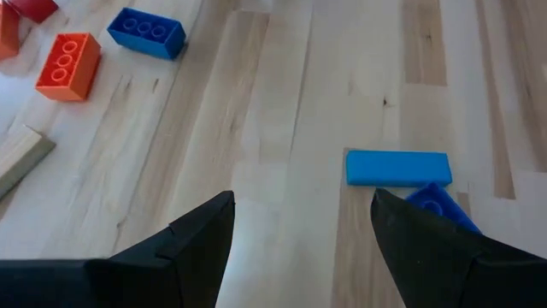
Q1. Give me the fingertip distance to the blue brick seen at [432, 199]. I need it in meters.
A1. 0.130 meters

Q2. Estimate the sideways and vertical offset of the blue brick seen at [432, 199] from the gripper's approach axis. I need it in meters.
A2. right 0.099 meters, then down 0.039 meters

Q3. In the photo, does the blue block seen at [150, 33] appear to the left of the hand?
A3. yes

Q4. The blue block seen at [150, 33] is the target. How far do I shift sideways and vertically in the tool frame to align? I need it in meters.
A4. left 0.132 meters, then up 0.076 meters

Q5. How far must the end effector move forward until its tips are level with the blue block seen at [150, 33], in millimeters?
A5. 194 millimeters

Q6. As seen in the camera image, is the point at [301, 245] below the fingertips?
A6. yes

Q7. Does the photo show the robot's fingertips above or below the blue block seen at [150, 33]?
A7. below

